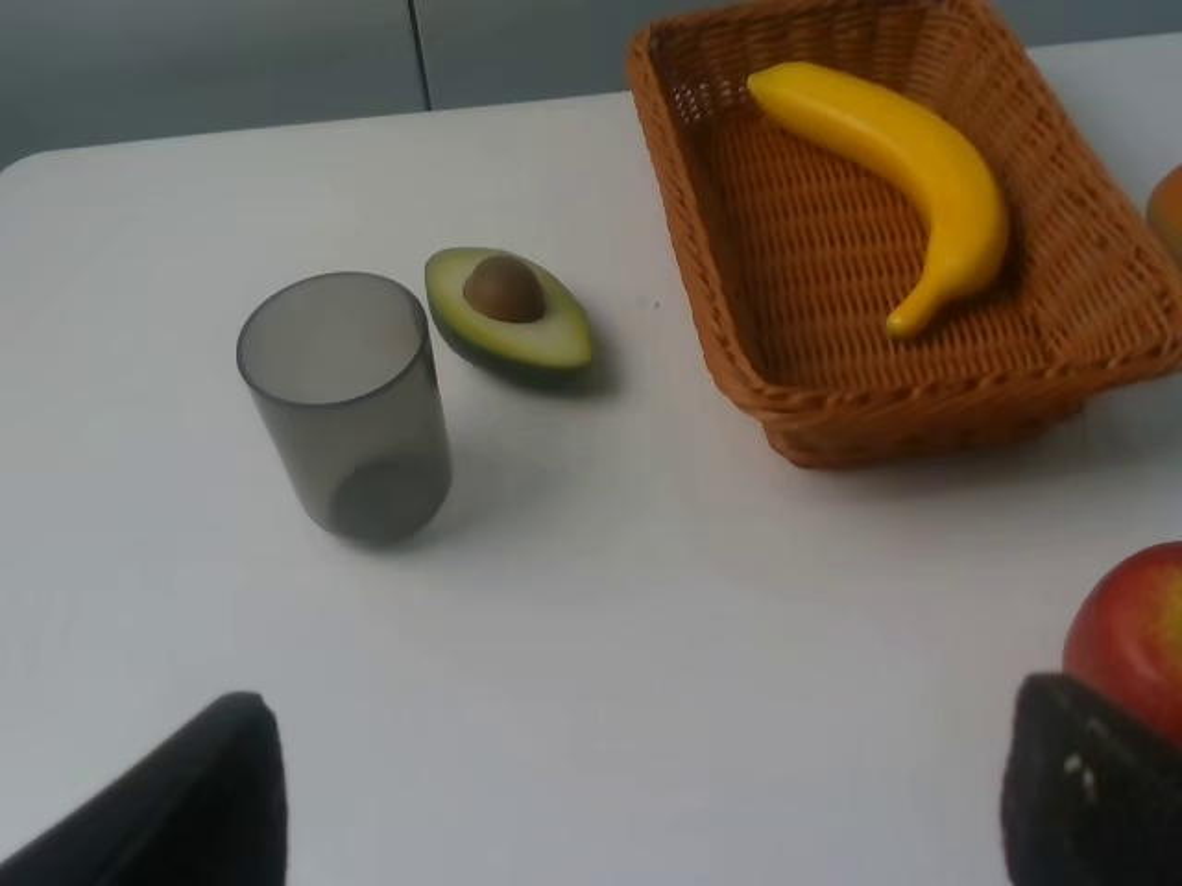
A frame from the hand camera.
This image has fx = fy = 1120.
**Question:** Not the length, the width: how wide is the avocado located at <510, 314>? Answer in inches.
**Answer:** 2.1 inches.

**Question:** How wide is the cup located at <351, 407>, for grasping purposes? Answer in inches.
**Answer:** 2.6 inches.

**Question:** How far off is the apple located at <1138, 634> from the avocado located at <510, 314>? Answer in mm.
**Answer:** 283 millimetres.

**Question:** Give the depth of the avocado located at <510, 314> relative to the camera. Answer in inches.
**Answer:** 20.1 inches.

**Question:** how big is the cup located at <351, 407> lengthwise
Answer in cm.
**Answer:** 11.1 centimetres.

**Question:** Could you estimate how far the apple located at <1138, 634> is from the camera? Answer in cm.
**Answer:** 36.5 centimetres.

